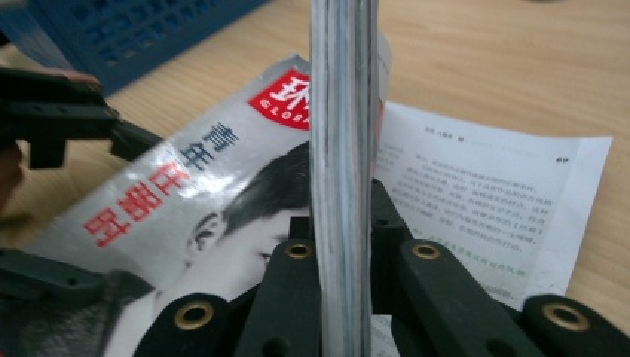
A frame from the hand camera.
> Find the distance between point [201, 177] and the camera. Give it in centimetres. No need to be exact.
19 centimetres
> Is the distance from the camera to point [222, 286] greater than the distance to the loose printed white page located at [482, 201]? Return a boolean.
false
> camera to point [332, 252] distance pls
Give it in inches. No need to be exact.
3 inches
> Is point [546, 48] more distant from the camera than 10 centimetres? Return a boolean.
true
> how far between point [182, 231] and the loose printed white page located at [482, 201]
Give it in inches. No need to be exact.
6 inches
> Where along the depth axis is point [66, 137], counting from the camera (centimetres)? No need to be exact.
18 centimetres
